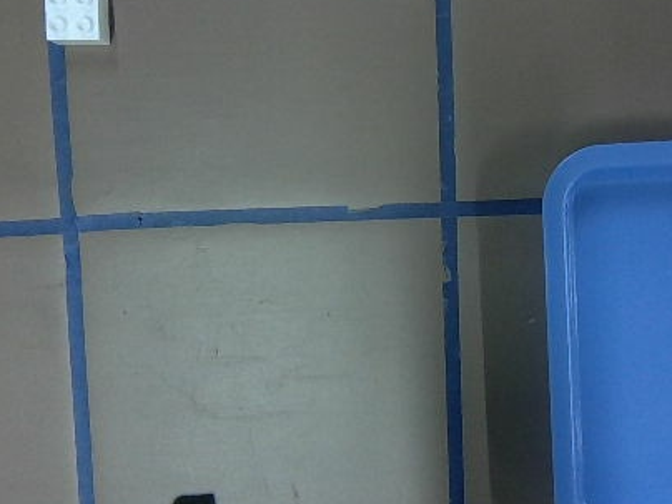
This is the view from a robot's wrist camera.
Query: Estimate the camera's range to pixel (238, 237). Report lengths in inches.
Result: Around 19.7 in.
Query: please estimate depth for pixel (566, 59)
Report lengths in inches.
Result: Around 18.8 in.
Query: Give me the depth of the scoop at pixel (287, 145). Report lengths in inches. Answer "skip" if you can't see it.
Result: skip
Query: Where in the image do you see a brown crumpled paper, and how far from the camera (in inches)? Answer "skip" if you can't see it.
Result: skip
